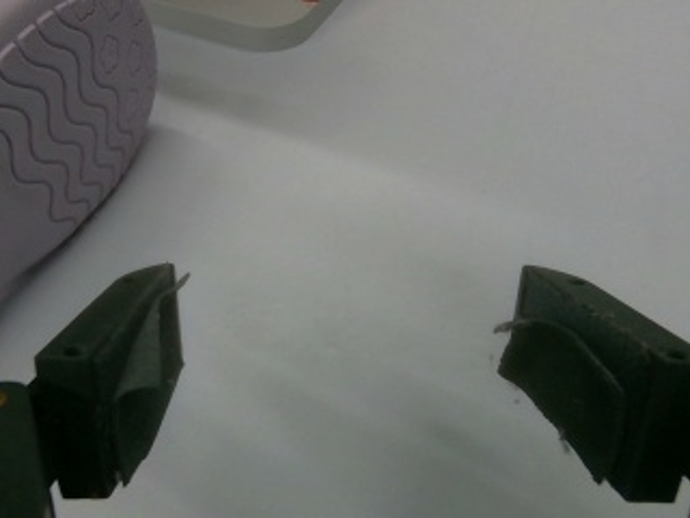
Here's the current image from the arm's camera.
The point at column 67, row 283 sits 14.4 cm from the camera.
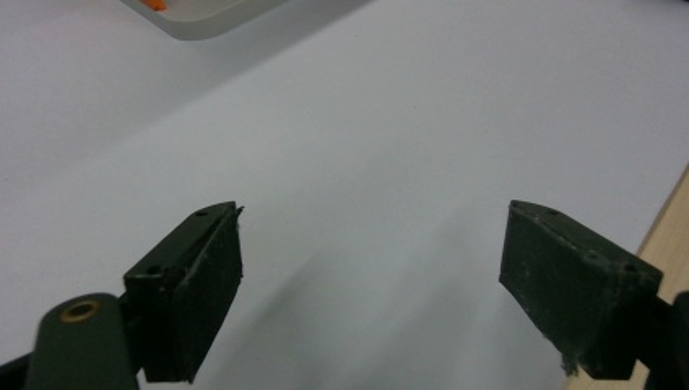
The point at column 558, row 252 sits 7.3 cm from the camera.
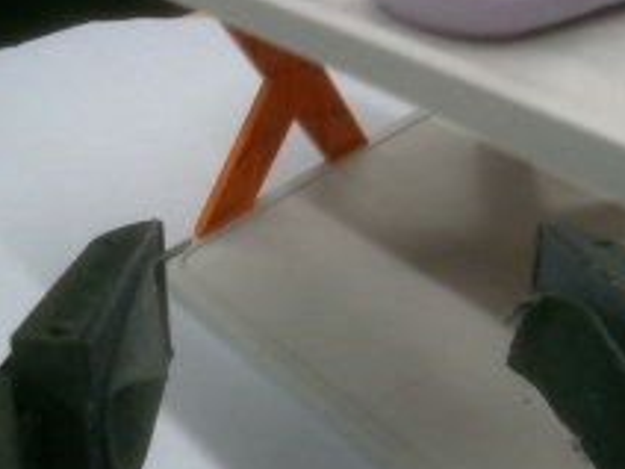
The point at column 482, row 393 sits 28.4 cm from the camera.
